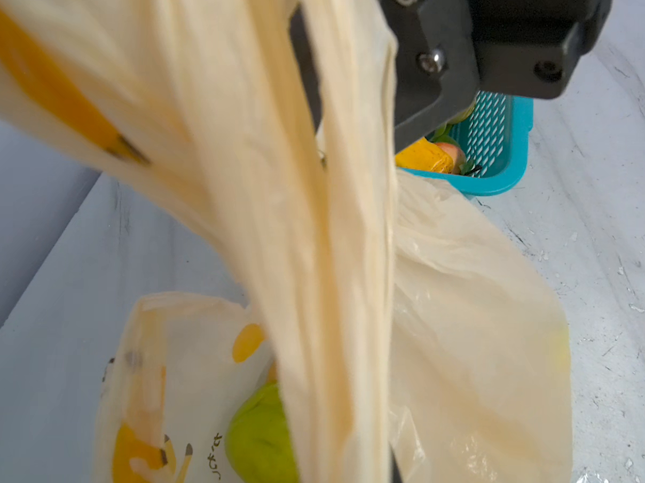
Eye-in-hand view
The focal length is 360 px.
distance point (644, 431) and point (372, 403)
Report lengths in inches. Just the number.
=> 12.6
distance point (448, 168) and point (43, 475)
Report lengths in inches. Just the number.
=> 16.0
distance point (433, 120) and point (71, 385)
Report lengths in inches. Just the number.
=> 15.4
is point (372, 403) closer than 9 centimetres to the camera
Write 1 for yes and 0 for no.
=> 1
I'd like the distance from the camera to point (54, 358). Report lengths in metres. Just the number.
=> 0.371
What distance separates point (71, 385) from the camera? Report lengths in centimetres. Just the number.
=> 35.7
